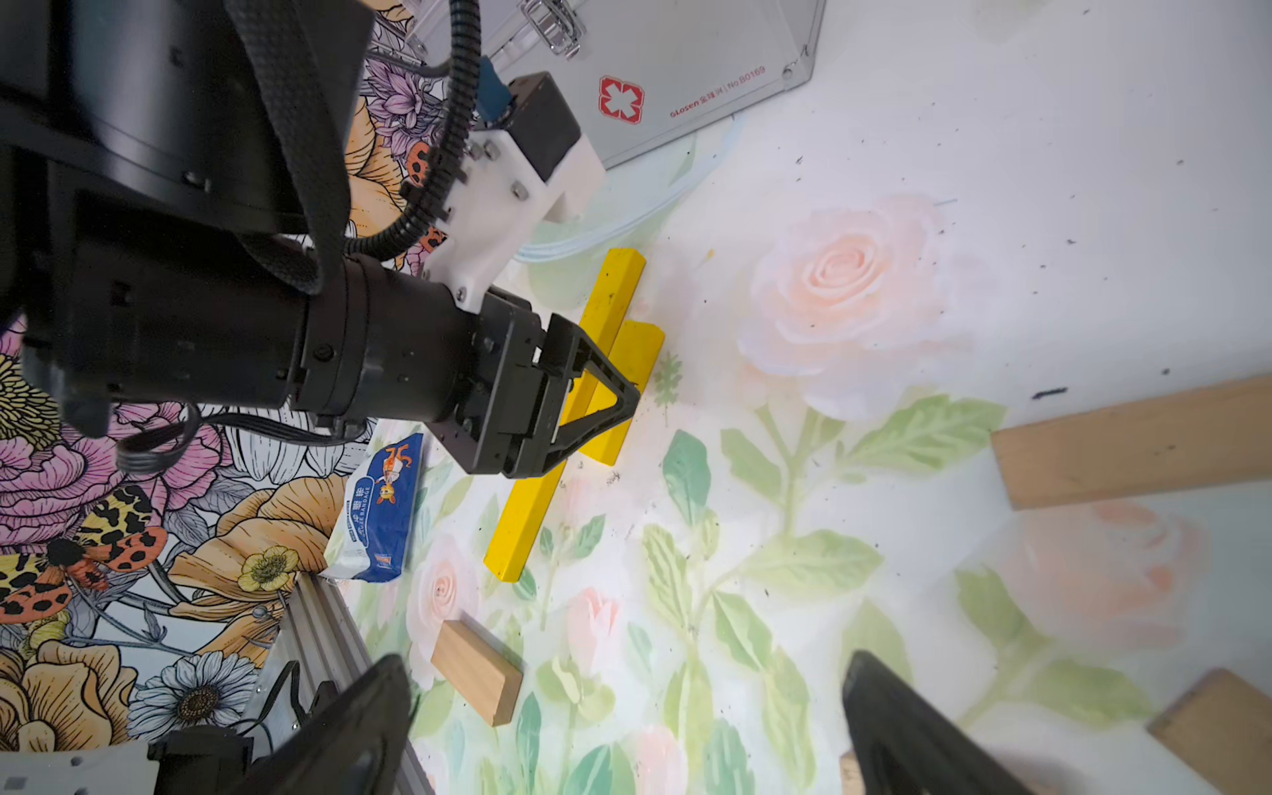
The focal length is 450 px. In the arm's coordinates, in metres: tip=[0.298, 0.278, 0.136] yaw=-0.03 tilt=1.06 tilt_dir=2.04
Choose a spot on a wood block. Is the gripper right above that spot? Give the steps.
Wood block: at (479, 672)
Where the gripper would land: (829, 647)
Offset right in the picture ≈ -0.226 m
Offset up in the picture ≈ -0.022 m
Picture right, in the arm's axes = (cos(yaw), sin(yaw)) = (cos(-0.03), sin(-0.03)) = (1.000, -0.030)
Picture up, in the arm's axes = (-sin(yaw), cos(yaw)) = (0.030, 1.000)
Move = offset right × picture right + offset up × picture up = -0.226 × (1.000, -0.030) + (-0.022) × (0.030, 1.000) = (-0.227, -0.015) m
New position = tip + move = (0.298, 0.278) + (-0.227, -0.015) = (0.071, 0.263) m
Distance to move = √((-0.227)² + (-0.015)²) = 0.227 m
Lined up (within 0.02 m)? 0.227 ≥ 0.02, so no
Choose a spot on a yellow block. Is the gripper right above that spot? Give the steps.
Yellow block: at (625, 263)
Where the gripper would land: (829, 647)
Offset right in the picture ≈ -0.101 m
Offset up in the picture ≈ 0.234 m
Picture right, in the arm's axes = (cos(yaw), sin(yaw)) = (cos(-0.03), sin(-0.03)) = (1.000, -0.030)
Picture up, in the arm's axes = (-sin(yaw), cos(yaw)) = (0.030, 1.000)
Move = offset right × picture right + offset up × picture up = -0.101 × (1.000, -0.030) + 0.234 × (0.030, 1.000) = (-0.094, 0.237) m
New position = tip + move = (0.298, 0.278) + (-0.094, 0.237) = (0.204, 0.515) m
Distance to move = √((-0.094)² + 0.237²) = 0.255 m
Lined up (within 0.02 m)? 0.255 ≥ 0.02, so no
